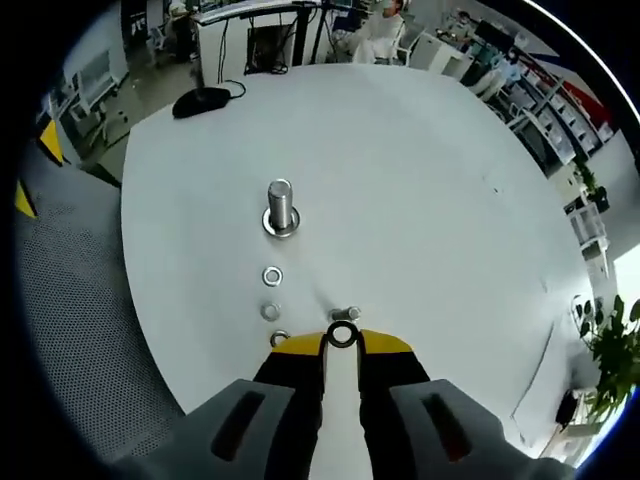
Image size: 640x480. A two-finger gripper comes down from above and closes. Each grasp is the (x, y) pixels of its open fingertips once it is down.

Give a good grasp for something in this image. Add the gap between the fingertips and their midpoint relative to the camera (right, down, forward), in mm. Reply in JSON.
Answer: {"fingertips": [[257, 211], [303, 208]], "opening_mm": 41, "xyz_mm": [-44, -26, 177]}

